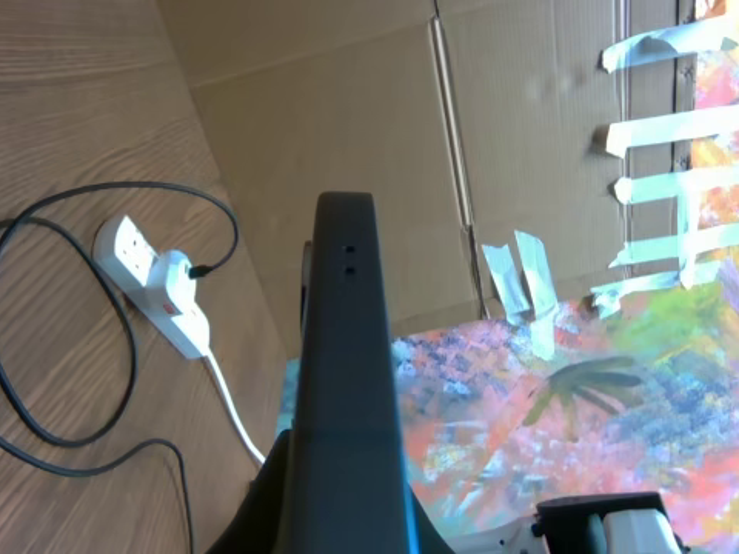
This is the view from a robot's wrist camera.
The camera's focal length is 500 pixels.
Between the surface at <333, 405> and the surface at <548, 399>, how far is it? No need to be exact.
About 1269 mm.

Let me know the depth of the surface at <333, 405>. No need to be exact.
74 mm or so.

How long would a straight line from the surface at <547, 248> to the surface at <468, 357> be? No need to be exact.
Close to 302 mm.

how far away is the surface at <468, 357> from the camera in this shot
No need to be exact.
That's 1161 mm.

camera to the surface at <63, 340> distance pls
No need to be exact.
394 mm, roughly.

By what amount is the surface at <548, 399> deeper than the surface at <167, 60>? No need to be exact.
Roughly 446 mm farther from the camera.

Guess how far the surface at <321, 354> is from the lens. No need to be exact.
About 82 mm.

Compute the depth of the surface at <547, 248> in camera coordinates. No need to be exact.
Somewhere near 1044 mm.

